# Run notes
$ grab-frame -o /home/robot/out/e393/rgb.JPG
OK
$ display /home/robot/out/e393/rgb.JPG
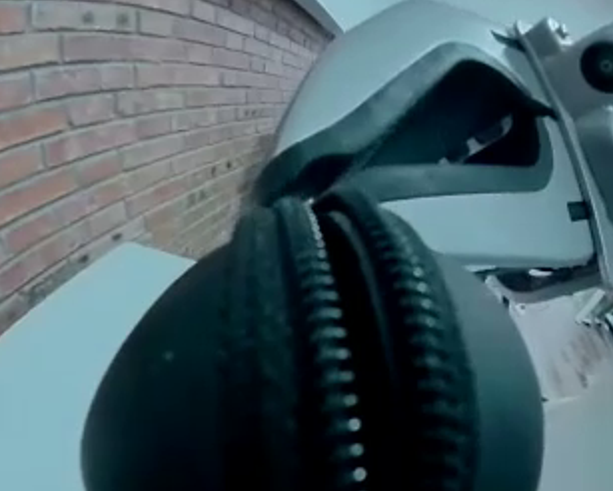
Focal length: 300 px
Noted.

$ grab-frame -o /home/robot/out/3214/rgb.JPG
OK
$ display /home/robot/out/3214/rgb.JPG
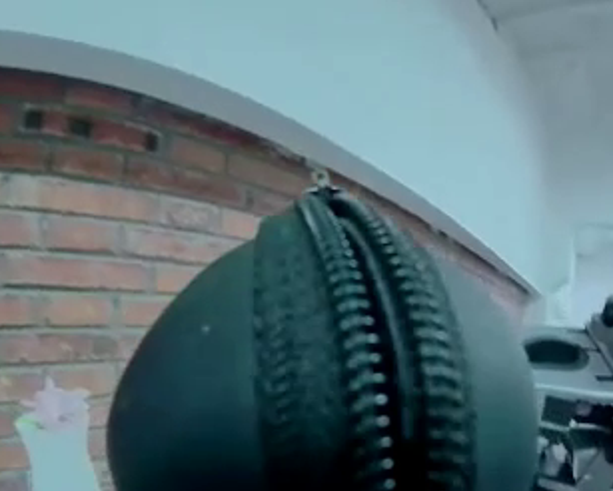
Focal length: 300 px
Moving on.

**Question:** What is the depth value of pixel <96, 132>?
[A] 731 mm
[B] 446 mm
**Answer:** [B] 446 mm

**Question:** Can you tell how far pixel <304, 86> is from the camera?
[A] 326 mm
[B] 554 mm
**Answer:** [B] 554 mm

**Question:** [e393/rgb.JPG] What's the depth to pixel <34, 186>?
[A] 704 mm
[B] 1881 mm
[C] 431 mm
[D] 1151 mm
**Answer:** [C] 431 mm

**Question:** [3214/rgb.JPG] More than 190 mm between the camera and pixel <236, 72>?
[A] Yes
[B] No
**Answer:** [A] Yes

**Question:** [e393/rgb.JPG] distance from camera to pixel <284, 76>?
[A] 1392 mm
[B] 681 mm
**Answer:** [A] 1392 mm

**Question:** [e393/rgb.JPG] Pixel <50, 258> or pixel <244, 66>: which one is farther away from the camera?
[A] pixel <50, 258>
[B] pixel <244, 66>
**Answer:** [B] pixel <244, 66>

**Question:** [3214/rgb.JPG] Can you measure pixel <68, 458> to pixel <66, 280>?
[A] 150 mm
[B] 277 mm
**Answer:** [B] 277 mm

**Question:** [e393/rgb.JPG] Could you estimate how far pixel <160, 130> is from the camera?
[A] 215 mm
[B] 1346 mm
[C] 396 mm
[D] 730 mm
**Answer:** [D] 730 mm

